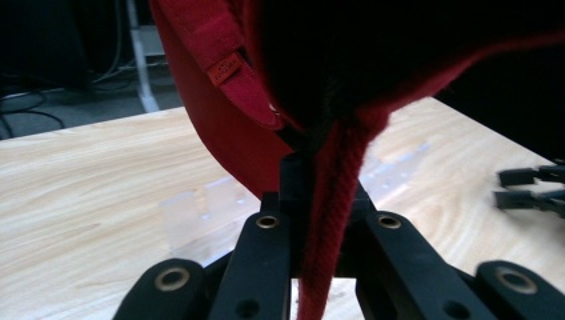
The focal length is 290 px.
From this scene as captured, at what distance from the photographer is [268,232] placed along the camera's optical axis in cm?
7.1

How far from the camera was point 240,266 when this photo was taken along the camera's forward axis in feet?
0.197

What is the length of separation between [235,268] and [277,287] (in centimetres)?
1.0

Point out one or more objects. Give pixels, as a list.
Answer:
- small orange label (224,68)
- cloth (333,220)

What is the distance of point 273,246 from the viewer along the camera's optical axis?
0.066m

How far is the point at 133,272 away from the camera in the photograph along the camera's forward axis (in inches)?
11.88

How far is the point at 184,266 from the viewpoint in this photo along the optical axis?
0.061 metres

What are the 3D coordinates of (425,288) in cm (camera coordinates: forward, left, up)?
(5.4, -2.7, -2.4)

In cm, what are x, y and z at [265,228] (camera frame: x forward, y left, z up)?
(7.3, 0.4, -1.7)

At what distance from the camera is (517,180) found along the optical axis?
1.614 ft

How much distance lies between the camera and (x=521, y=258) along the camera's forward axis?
41.5 centimetres

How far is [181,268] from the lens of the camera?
61 millimetres

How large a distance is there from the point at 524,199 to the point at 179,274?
1.840 feet
